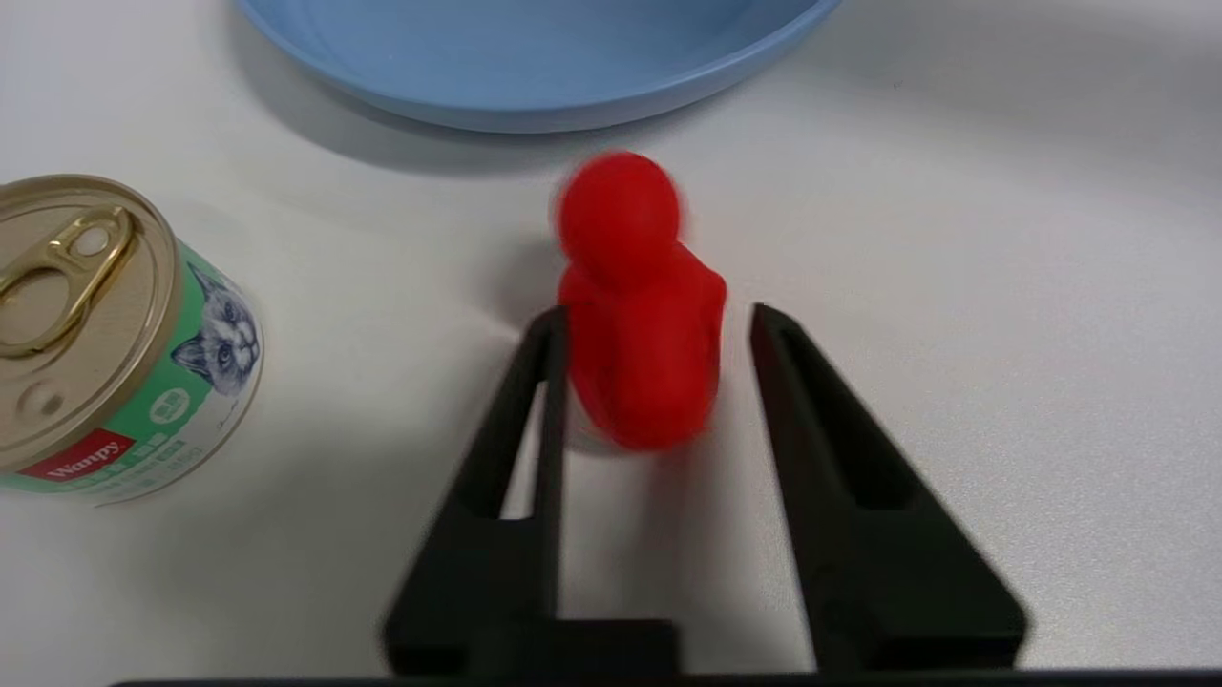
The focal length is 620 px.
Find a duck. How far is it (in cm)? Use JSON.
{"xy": [635, 315], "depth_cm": 11.0}
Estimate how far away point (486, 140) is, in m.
0.174
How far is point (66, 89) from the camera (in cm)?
19.3
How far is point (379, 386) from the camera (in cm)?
14.6
